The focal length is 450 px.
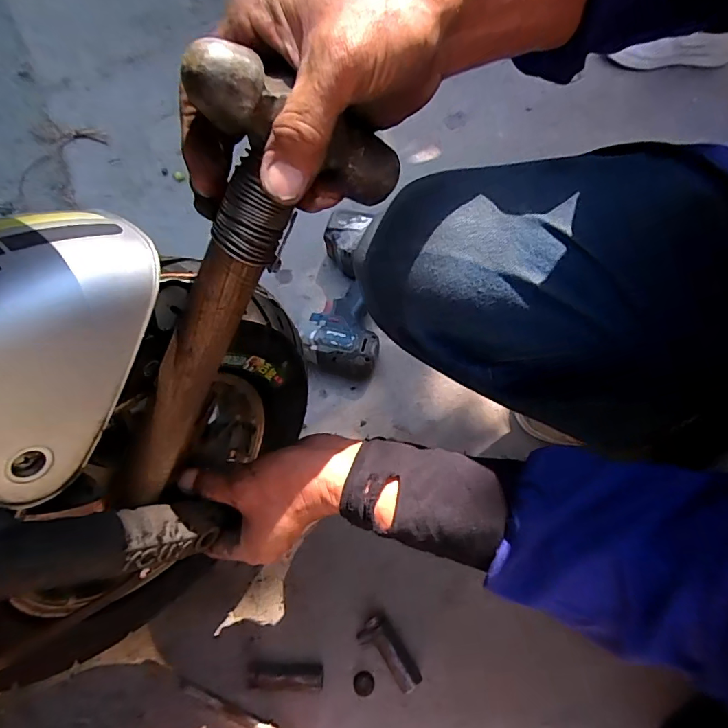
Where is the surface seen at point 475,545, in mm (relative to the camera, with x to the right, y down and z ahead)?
(71, 115, 289)

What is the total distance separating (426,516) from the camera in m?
0.300

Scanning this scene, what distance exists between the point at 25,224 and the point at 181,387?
11.3 centimetres

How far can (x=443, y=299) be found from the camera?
288 mm

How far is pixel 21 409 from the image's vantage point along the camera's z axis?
0.216m

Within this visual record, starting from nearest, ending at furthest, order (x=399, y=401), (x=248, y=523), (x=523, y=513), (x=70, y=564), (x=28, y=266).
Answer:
(x=28, y=266) < (x=70, y=564) < (x=523, y=513) < (x=248, y=523) < (x=399, y=401)

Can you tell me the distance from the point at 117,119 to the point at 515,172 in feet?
2.815

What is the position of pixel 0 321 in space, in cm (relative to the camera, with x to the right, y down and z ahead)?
(-16.4, -1.9, 20.5)

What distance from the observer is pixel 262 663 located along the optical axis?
1.653 ft

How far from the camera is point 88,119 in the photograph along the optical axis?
0.863 metres

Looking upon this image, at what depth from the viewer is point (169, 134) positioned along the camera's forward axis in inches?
33.05

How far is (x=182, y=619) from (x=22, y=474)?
1.256ft

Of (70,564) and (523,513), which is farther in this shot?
(523,513)

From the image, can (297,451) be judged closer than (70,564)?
No

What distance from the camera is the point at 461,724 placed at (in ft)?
1.573

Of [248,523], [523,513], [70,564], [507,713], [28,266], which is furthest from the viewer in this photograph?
[507,713]

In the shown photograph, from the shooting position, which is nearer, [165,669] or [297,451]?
[297,451]

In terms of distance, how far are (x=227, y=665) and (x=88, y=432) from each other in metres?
0.394

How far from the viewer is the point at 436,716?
48.1cm

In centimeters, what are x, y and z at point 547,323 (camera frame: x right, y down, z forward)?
(12.0, -2.6, 29.6)

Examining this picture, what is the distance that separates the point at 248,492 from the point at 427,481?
129 mm

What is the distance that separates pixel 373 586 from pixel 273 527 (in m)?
0.267

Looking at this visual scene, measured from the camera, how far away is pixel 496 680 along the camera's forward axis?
1.622 feet
